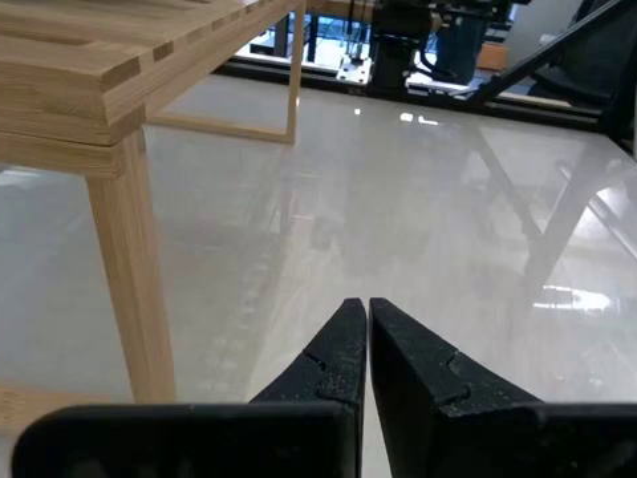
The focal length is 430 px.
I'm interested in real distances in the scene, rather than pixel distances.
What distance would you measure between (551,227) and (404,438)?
1.351 ft

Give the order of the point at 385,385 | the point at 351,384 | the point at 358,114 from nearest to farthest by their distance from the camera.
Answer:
the point at 351,384
the point at 385,385
the point at 358,114

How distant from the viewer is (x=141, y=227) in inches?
5.48

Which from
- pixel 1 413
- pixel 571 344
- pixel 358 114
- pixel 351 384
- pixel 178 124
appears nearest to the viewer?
pixel 351 384

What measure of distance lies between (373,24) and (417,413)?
0.678 meters

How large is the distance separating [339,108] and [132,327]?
55.0cm

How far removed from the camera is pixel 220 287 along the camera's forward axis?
0.294 m

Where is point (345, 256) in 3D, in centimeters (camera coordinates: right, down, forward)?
(2.2, 1.4, 34.0)

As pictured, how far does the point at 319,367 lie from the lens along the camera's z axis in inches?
2.71

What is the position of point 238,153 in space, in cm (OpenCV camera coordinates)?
(-8.8, -9.4, 47.6)

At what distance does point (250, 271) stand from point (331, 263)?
0.062 m

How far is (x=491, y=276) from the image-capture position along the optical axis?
0.341 metres

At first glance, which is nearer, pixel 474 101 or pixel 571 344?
pixel 571 344

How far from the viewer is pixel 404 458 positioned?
0.247ft

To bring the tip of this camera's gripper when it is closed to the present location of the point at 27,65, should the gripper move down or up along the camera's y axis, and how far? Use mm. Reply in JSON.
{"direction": "up", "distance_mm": 60}

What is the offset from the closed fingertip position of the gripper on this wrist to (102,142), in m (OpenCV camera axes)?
(-0.068, -0.045, 0.003)

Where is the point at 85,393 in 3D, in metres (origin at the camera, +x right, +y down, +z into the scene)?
(-0.117, 0.078, 0.216)

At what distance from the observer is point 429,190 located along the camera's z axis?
0.455m

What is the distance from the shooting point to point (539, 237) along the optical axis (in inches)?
15.82

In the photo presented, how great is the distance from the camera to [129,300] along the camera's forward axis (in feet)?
0.482

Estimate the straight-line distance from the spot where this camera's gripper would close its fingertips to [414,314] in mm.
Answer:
196

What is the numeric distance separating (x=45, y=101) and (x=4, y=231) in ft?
0.881

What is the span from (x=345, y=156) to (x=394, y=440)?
1.451 ft

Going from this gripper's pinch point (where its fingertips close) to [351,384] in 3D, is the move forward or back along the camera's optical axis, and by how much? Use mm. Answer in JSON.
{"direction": "back", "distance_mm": 46}

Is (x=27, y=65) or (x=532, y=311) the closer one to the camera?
(x=27, y=65)

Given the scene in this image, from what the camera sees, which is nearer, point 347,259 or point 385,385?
point 385,385

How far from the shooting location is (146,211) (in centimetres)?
14.1
